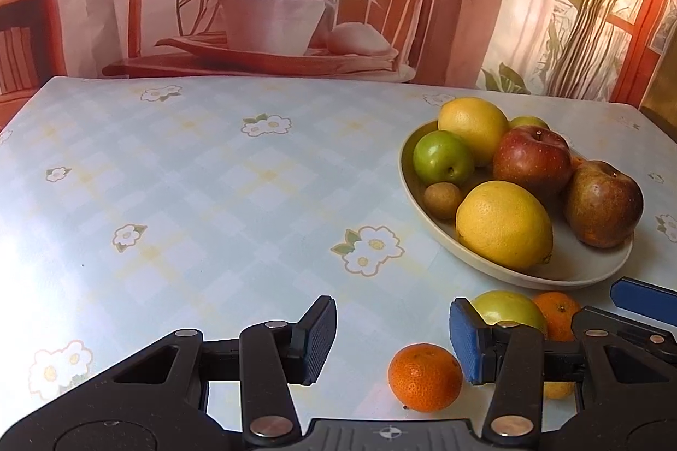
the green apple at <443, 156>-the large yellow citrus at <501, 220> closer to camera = The large yellow citrus.
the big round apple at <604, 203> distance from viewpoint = 0.261 metres.
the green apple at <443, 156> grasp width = 0.043 metres.
